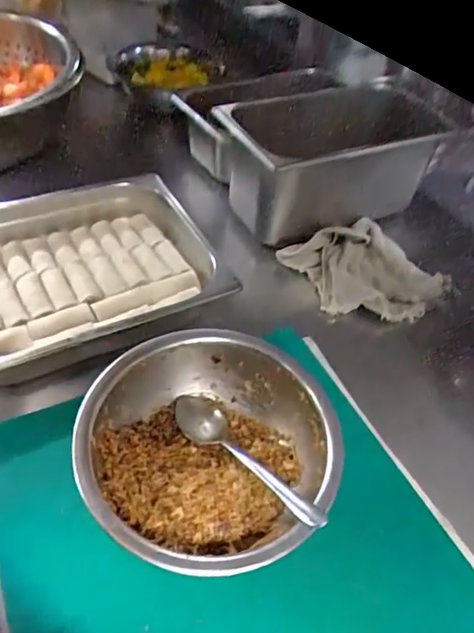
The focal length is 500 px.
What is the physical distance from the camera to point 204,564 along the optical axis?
338 millimetres

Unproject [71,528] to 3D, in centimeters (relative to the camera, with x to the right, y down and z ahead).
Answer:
(-15.0, 19.2, 44.9)

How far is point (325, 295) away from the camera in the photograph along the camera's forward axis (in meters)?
0.661

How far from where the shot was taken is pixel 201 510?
1.331 ft

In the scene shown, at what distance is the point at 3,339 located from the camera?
53.6cm

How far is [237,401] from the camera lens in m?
0.500

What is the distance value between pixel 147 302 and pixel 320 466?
0.301 m

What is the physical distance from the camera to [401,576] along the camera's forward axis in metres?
0.446

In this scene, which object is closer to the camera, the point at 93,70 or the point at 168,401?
the point at 168,401

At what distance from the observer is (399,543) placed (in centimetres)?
45.9

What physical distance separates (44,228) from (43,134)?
0.474 feet

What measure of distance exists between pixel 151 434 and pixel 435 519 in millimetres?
275

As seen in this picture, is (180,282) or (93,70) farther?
(93,70)

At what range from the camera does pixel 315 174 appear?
0.634m

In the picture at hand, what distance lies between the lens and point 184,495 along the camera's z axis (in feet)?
1.363

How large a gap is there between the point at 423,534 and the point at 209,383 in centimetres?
24.5

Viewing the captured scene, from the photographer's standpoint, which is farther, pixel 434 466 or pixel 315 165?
pixel 434 466

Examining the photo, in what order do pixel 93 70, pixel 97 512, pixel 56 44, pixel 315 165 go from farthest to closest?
pixel 93 70 > pixel 56 44 > pixel 315 165 > pixel 97 512

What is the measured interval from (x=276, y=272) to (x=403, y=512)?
391 mm

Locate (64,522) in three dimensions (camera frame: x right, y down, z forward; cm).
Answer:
(-15.6, 18.7, 45.0)

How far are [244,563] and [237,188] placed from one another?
529 millimetres

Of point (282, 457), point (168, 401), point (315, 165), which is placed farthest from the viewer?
point (315, 165)

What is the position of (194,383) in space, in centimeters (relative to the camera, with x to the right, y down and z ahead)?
(-4.3, 6.7, 49.8)
